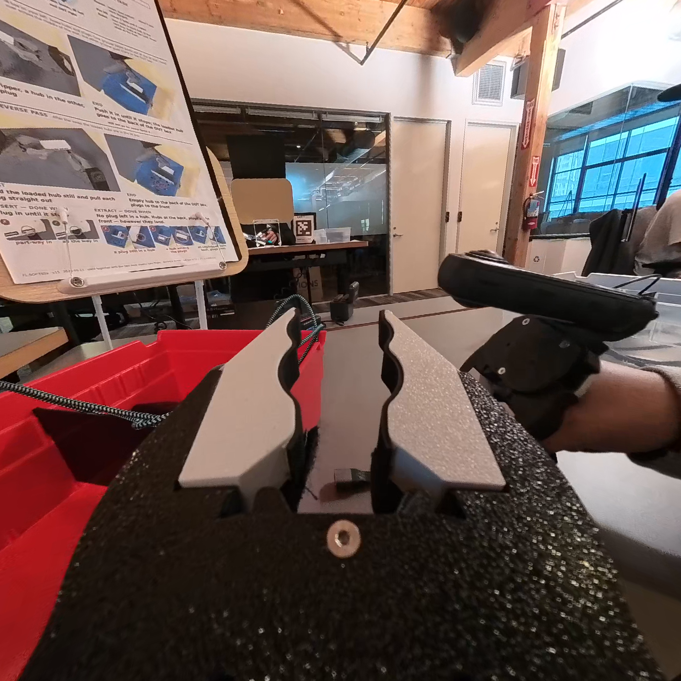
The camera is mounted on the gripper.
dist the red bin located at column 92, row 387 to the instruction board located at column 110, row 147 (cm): 34
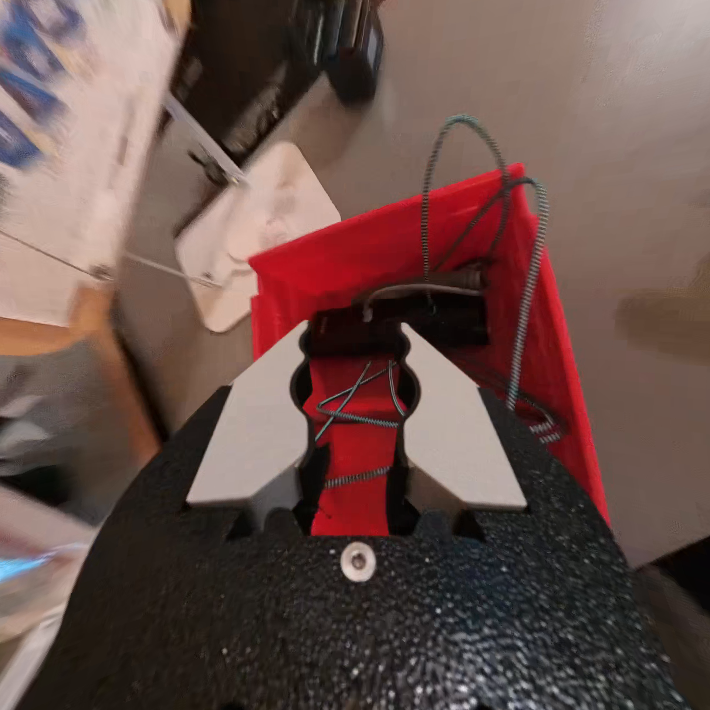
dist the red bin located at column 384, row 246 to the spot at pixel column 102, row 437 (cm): 42
